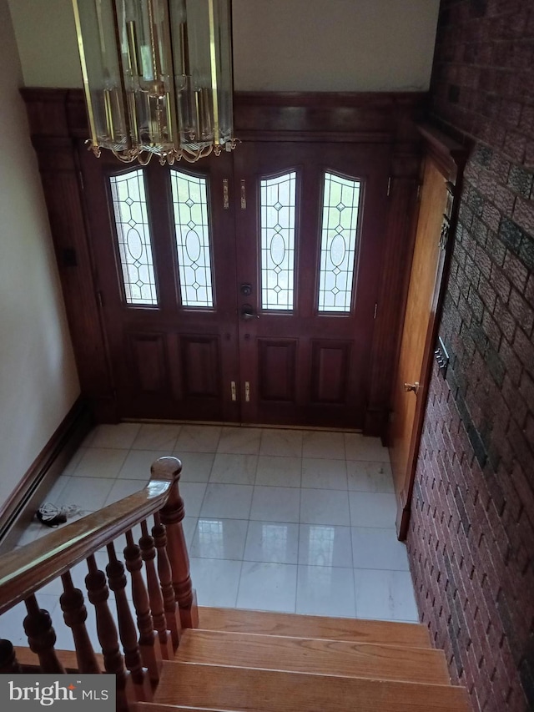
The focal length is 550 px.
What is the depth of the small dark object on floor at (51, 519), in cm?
318.8
